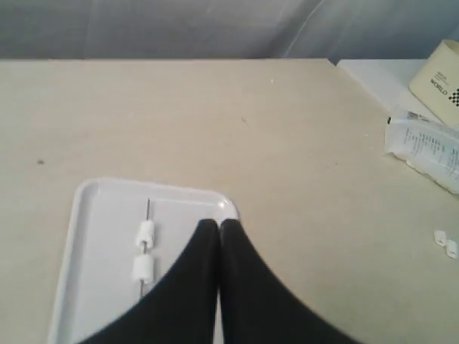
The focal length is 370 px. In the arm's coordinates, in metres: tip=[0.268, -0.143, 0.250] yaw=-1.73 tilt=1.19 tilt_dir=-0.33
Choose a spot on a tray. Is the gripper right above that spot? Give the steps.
Tray: at (97, 290)
Going straight down, the gripper lands: below the picture
Error right in the picture ≈ -0.011 m
Error up in the picture ≈ 0.093 m
Picture right, in the arm's axes = (cos(yaw), sin(yaw)) = (cos(-1.73), sin(-1.73)) = (-0.159, -0.987)
Picture up, in the arm's axes = (-sin(yaw), cos(yaw)) = (0.987, -0.159)
Move = error right × picture right + error up × picture up = -0.011 × (-0.159, -0.987) + 0.093 × (0.987, -0.159) = (0.094, -0.004) m
Goal = tip + move = (0.268, -0.143) + (0.094, -0.004) = (0.362, -0.147) m
Distance to move = √(0.094² + (-0.004)²) = 0.094 m
Lined up (within 0.02 m)? 0.094 ≥ 0.02, so no
